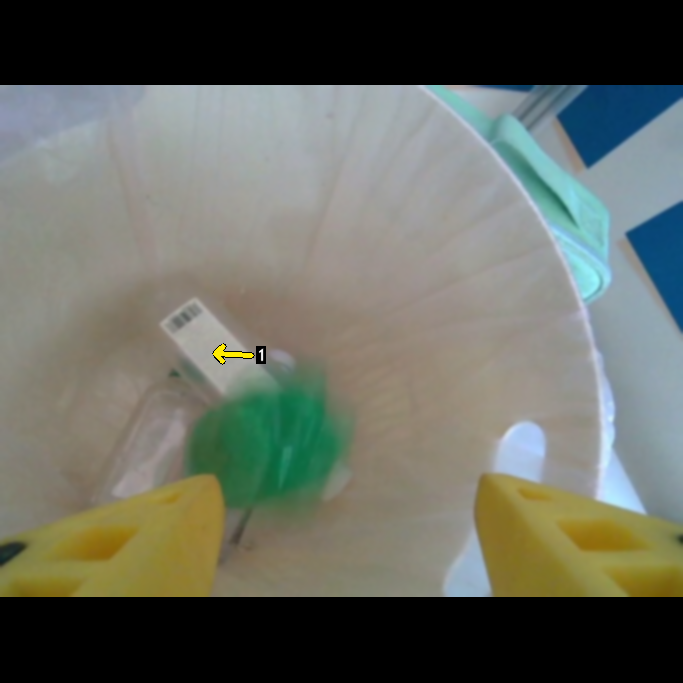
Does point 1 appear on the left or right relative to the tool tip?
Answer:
left
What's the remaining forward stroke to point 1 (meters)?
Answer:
0.197 metres
